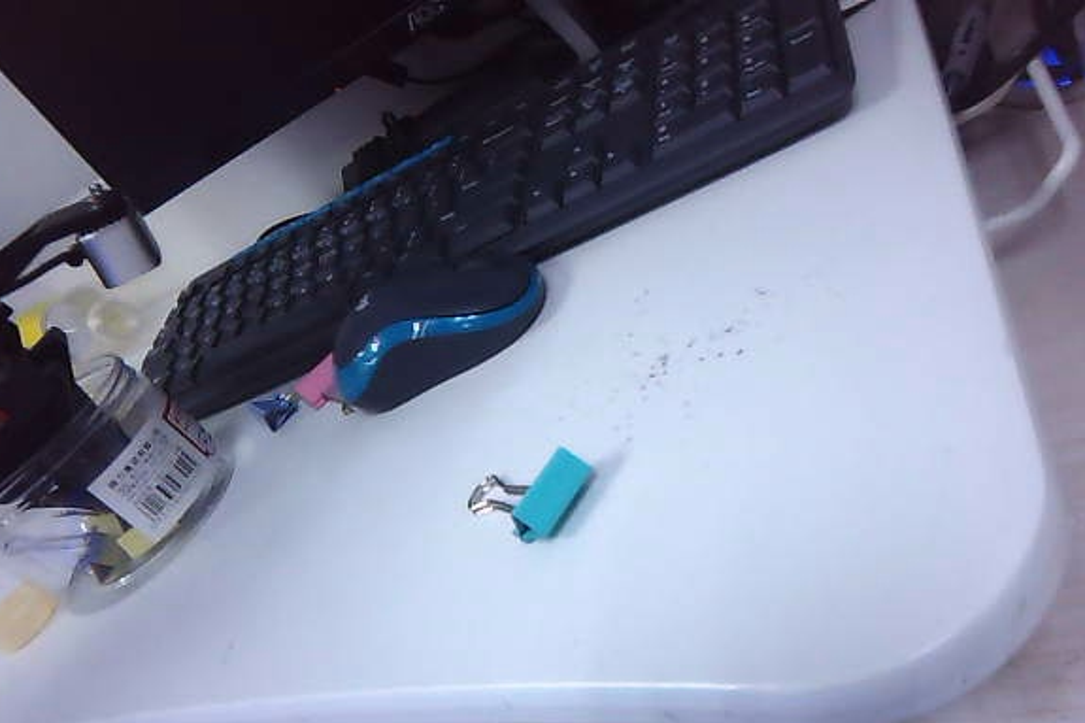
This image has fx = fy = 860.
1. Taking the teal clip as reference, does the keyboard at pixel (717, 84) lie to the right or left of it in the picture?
right
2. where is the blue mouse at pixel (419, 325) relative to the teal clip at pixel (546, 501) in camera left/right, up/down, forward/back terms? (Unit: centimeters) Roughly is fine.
5 to the left, then 6 up, then 10 forward
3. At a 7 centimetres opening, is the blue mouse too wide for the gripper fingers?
no
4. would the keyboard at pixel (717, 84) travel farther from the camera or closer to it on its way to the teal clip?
closer
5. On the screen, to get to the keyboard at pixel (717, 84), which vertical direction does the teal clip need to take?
up
